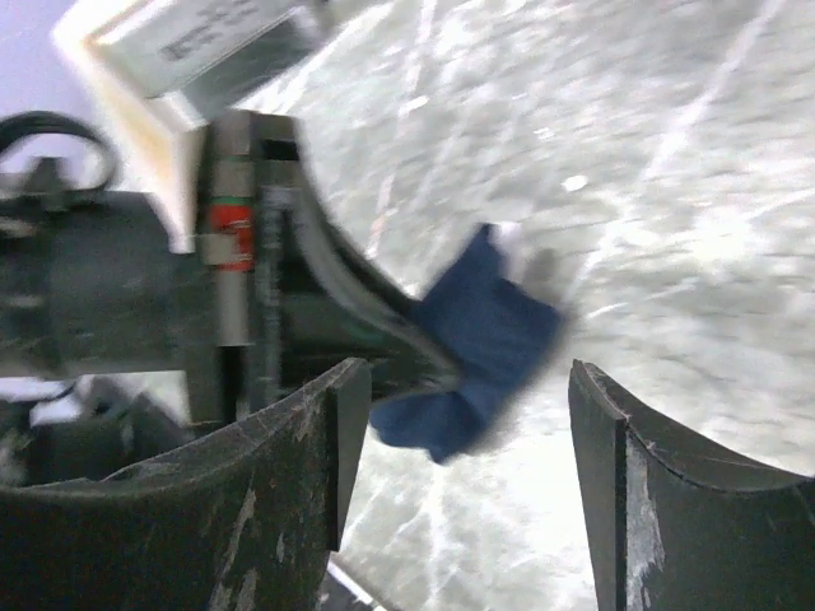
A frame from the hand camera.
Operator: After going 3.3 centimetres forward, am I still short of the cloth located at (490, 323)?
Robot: Yes
